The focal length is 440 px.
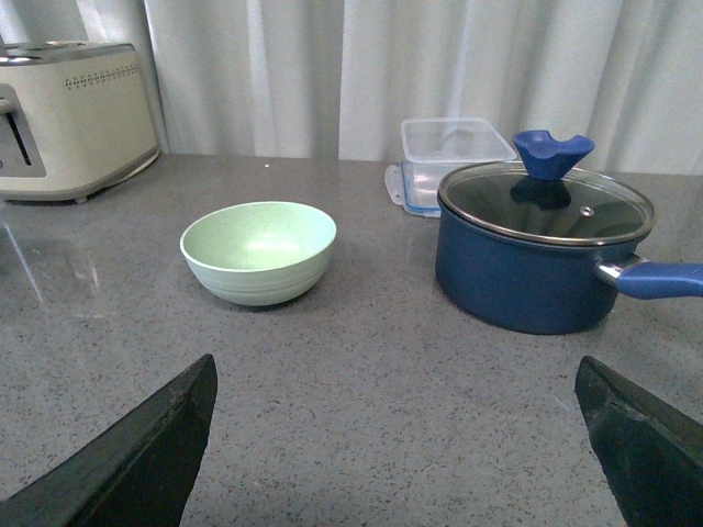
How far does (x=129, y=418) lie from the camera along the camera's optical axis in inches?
3.00

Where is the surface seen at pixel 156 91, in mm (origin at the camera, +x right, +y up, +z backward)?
(-321, 292, -714)

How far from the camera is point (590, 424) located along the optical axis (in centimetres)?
9.5

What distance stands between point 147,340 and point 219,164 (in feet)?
1.459

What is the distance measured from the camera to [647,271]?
27.6 centimetres

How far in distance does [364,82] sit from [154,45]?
32.9cm

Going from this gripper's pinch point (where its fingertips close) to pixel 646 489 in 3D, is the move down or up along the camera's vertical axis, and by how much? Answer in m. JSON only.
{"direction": "down", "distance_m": 0.018}

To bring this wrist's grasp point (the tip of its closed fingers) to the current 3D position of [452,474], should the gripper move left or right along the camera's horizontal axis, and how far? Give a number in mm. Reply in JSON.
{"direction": "right", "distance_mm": 47}

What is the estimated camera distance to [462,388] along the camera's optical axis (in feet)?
0.964

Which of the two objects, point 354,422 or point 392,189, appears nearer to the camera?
point 354,422

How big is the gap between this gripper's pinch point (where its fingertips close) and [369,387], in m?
0.203

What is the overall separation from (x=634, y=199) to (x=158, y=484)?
38.4 centimetres

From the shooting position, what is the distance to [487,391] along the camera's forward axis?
29.1cm

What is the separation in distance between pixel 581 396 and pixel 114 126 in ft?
2.240

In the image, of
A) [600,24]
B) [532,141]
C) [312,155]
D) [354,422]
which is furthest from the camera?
[312,155]

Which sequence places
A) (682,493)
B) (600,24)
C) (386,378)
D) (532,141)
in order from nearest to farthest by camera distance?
(682,493), (386,378), (532,141), (600,24)

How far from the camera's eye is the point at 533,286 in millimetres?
315

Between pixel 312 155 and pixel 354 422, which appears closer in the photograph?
pixel 354 422

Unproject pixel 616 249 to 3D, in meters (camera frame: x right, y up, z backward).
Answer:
(0.180, 0.013, -0.296)

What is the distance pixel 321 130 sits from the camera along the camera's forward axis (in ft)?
2.413

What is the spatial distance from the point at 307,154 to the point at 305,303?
43.3cm

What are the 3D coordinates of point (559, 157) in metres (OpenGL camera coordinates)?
(0.153, 0.082, -0.319)

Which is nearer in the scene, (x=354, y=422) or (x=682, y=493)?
(x=682, y=493)

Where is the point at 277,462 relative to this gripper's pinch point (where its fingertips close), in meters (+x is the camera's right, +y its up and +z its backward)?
(-0.050, -0.088, -0.147)

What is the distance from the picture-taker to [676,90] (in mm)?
623

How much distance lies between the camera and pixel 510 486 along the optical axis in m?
0.233

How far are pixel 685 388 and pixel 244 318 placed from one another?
0.324 metres
